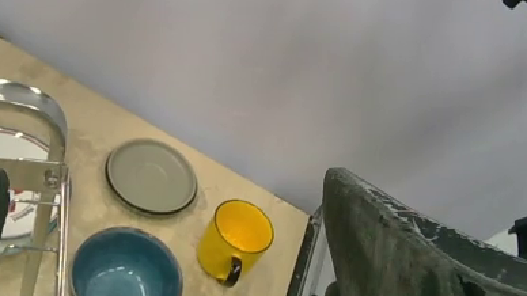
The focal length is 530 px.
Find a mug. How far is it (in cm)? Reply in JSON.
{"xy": [239, 232], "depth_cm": 75.4}
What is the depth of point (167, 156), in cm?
87.8
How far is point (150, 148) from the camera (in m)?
0.880
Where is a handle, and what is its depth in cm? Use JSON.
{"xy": [234, 276], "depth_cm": 69.3}
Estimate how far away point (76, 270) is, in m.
0.646
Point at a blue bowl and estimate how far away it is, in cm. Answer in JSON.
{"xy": [125, 276], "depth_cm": 70.4}
